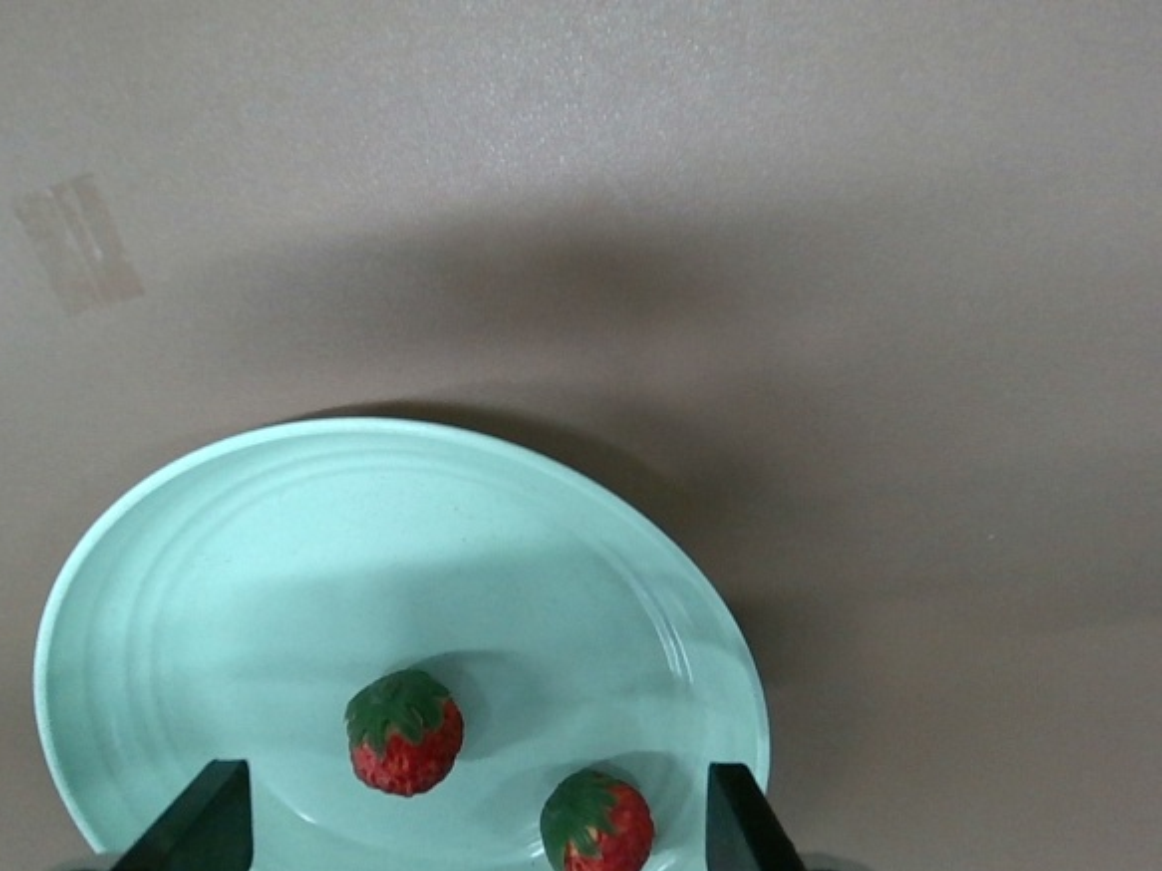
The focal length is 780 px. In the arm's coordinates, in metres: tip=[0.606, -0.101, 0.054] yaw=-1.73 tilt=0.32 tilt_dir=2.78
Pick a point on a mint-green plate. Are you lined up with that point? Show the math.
Mint-green plate: at (305, 559)
Spot straight below the gripper: (506, 630)
Error right in the image ≈ -0.055 m
Error up in the image ≈ 0.022 m
Image right, in the arm's axes = (cos(yaw), sin(yaw)) = (cos(-1.73), sin(-1.73)) = (-0.159, -0.987)
Image up, in the arm's axes = (-sin(yaw), cos(yaw)) = (0.987, -0.159)
Move = error right · image right + error up · image up = -0.055 · (-0.159, -0.987) + 0.022 · (0.987, -0.159) = (0.030, 0.051) m
Target = tip + move = (0.606, -0.101) + (0.030, 0.051) = (0.636, -0.050) m
Distance to move = √(0.030² + 0.051²) = 0.059 m
Lined up (within 0.02 m)? 0.059 ≥ 0.02, so no
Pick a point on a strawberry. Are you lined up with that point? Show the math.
Strawberry: at (407, 718)
Spot straight below the gripper: (506, 630)
Error right in the image ≈ -0.024 m
Error up in the image ≈ -0.013 m
Image right, in the arm's axes = (cos(yaw), sin(yaw)) = (cos(-1.73), sin(-1.73)) = (-0.159, -0.987)
Image up, in the arm's axes = (-sin(yaw), cos(yaw)) = (0.987, -0.159)
Move = error right · image right + error up · image up = -0.024 · (-0.159, -0.987) + (-0.013) · (0.987, -0.159) = (-0.009, 0.026) m
Target = tip + move = (0.606, -0.101) + (-0.009, 0.026) = (0.597, -0.075) m
Distance to move = √((-0.009)² + 0.026²) = 0.028 m
Lined up (within 0.02 m)? 0.028 ≥ 0.02, so no
